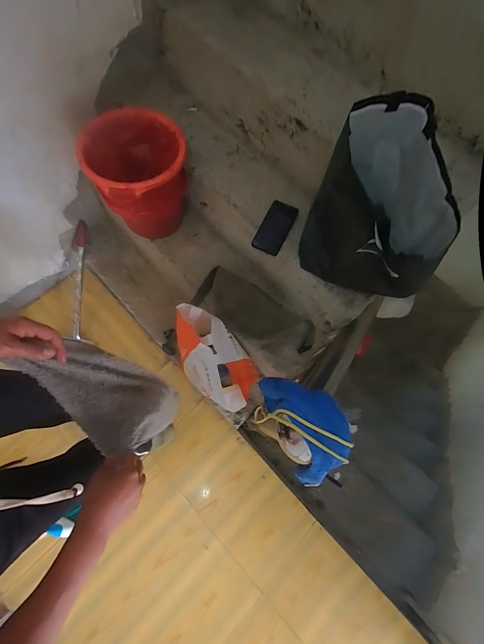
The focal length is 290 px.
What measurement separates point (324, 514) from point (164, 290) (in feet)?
3.948

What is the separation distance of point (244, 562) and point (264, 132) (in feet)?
4.554

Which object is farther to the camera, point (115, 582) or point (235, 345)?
point (115, 582)

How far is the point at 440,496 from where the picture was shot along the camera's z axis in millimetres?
1352

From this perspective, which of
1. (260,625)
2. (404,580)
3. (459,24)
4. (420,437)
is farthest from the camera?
(420,437)

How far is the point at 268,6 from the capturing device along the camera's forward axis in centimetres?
76.5

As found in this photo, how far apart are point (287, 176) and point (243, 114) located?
0.791 ft

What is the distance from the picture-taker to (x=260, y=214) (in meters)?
0.783

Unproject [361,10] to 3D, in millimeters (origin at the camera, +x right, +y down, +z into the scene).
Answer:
(252, -659, 607)

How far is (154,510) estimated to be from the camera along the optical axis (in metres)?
1.049

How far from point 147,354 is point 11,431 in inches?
26.34

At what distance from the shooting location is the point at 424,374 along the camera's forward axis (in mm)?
2217

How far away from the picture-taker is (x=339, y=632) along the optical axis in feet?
3.090

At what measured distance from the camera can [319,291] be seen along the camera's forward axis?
0.768m

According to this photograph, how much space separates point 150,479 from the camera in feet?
3.554

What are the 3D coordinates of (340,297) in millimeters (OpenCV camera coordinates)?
(252, -62, 735)

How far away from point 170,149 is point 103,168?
9.49 inches

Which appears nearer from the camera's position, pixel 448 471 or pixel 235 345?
pixel 235 345

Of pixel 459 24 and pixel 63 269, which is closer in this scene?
pixel 459 24

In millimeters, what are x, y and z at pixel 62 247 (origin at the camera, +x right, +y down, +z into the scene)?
(-758, -318, 1217)

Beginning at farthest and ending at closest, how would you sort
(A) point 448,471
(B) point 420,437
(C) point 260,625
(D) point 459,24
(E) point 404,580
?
(B) point 420,437 > (A) point 448,471 > (E) point 404,580 > (C) point 260,625 > (D) point 459,24

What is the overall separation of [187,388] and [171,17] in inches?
48.10

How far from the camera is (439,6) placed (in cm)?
54.4
